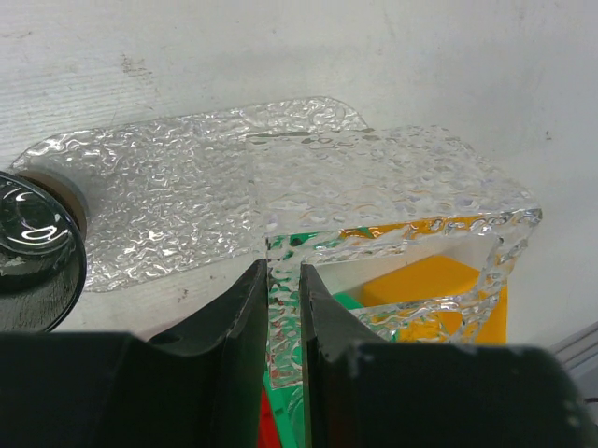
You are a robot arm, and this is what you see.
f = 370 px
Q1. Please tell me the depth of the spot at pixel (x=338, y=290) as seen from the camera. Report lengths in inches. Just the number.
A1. 14.3

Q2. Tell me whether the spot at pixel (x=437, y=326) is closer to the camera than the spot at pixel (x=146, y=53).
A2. yes

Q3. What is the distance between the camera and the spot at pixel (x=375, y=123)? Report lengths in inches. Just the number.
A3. 13.2

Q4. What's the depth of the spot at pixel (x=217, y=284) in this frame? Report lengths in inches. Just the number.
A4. 12.2

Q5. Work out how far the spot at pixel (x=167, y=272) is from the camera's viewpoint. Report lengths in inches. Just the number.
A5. 11.5

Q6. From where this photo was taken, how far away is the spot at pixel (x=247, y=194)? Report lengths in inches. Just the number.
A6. 11.9

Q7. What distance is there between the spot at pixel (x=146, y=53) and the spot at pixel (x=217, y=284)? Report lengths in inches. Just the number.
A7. 7.2

